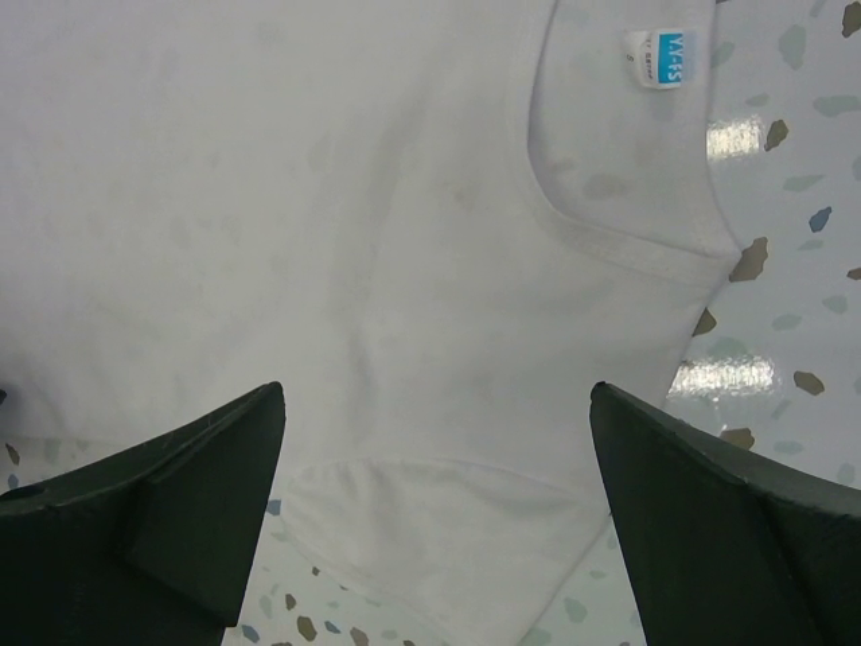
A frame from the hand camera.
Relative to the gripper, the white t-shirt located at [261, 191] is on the left.
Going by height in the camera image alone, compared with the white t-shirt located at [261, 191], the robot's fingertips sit lower.
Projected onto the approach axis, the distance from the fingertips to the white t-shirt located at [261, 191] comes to 17.8 centimetres.
